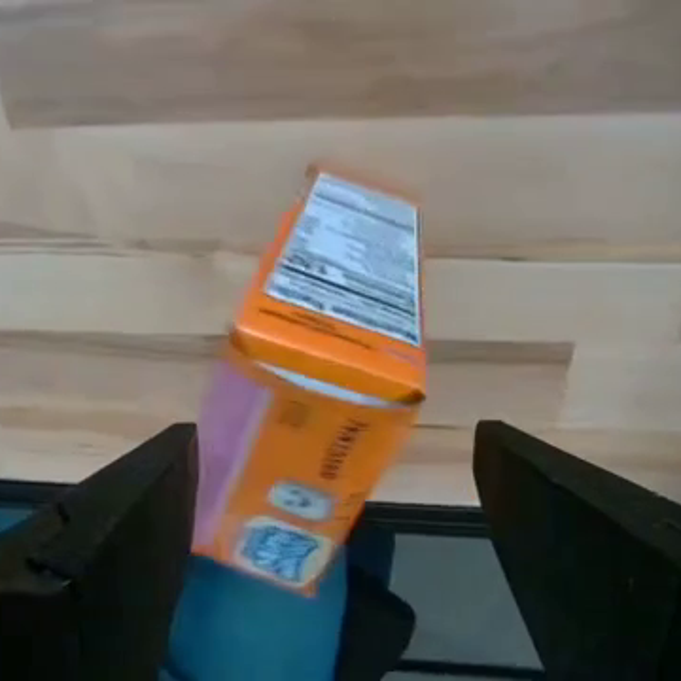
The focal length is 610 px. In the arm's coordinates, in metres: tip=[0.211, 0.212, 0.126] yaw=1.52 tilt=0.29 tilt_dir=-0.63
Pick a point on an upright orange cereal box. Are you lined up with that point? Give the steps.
Upright orange cereal box: at (320, 386)
Going straight down, the gripper lands at: (352, 392)
Gap right in the picture ≈ -0.006 m
Gap up in the picture ≈ 0.001 m
Picture right, in the arm's axes = (cos(yaw), sin(yaw)) = (cos(1.52), sin(1.52)) = (0.051, 0.999)
Picture up, in the arm's axes = (-sin(yaw), cos(yaw)) = (-0.999, 0.051)
Move = gap right · picture right + gap up · picture up = -0.006 · (0.051, 0.999) + 0.001 · (-0.999, 0.051) = (-0.001, -0.006) m
Target = tip + move = (0.211, 0.212) + (-0.001, -0.006) = (0.210, 0.206) m
Length of the move = √((-0.001)² + (-0.006)²) = 0.006 m
Lined up (within 0.02 m)? 0.006 < 0.02, so yes
